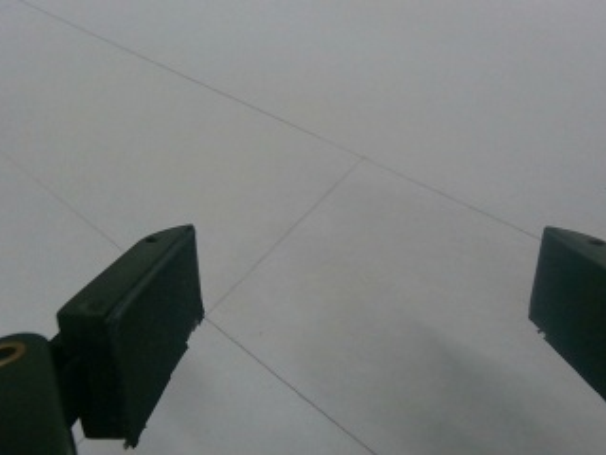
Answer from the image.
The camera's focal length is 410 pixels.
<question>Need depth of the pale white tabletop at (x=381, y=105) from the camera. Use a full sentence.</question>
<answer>Along the camera's viewing axis, the pale white tabletop at (x=381, y=105) is 199 mm out.</answer>
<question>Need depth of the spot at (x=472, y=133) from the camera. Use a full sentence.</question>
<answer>Along the camera's viewing axis, the spot at (x=472, y=133) is 181 mm out.</answer>
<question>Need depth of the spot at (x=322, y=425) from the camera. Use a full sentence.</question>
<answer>Along the camera's viewing axis, the spot at (x=322, y=425) is 115 mm out.</answer>
